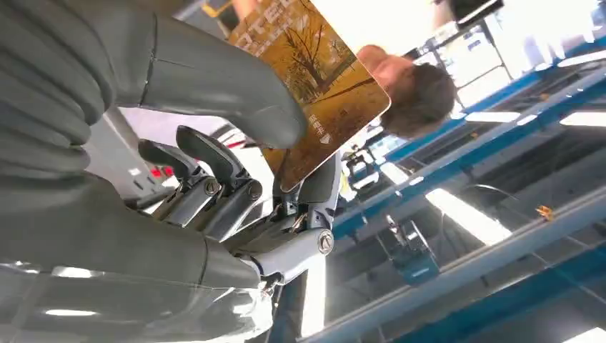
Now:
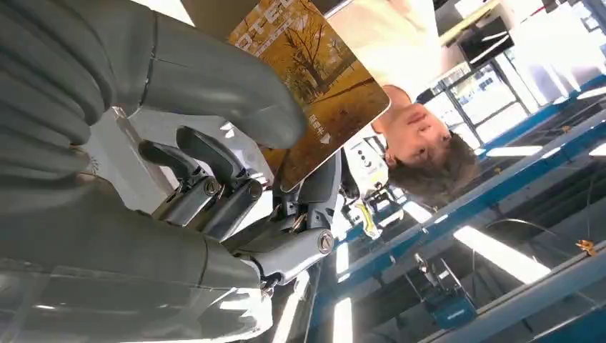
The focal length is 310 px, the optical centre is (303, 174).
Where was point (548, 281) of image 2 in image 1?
[507, 243]
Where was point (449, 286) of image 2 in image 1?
[417, 246]
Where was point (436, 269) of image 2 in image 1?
[406, 230]
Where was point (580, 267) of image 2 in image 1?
[538, 231]
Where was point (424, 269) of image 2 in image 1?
[395, 229]
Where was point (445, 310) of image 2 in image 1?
[411, 268]
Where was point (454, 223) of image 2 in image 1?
[428, 185]
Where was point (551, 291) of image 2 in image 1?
[509, 252]
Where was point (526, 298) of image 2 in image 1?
[485, 258]
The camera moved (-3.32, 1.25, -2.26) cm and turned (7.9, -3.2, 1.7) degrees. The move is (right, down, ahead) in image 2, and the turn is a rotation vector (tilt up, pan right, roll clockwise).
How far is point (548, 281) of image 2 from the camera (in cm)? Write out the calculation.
Same point in image 1: (507, 243)
Lens distortion: small
With the camera's turn undone = (507, 243) rotated by (-7.9, 3.2, -1.7) degrees = (545, 286)
Parallax in y = 286 - 281 = 5 px, too small to triangulate
Depth by eye ≈ 126.3 cm
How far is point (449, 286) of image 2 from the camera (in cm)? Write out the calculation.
Same point in image 1: (417, 246)
Lens distortion: small
With the camera's turn undone = (417, 246) rotated by (-7.9, 3.2, -1.7) degrees = (445, 291)
Parallax in y = 291 - 286 = 5 px, too small to triangulate
Depth by eye ≈ 136.6 cm
